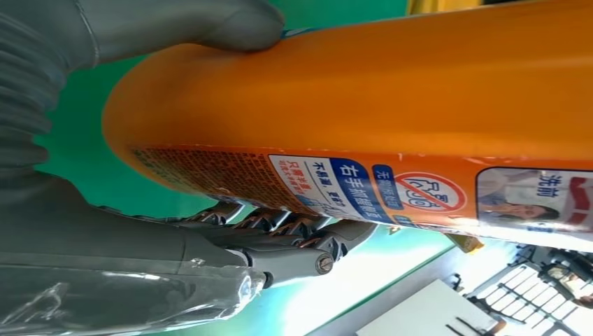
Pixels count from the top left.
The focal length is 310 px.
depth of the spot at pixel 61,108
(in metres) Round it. About 0.18 m
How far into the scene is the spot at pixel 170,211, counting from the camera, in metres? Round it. About 0.25 m
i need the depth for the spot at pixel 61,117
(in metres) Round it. About 0.18 m
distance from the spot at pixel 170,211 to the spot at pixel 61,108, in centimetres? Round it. About 11 cm
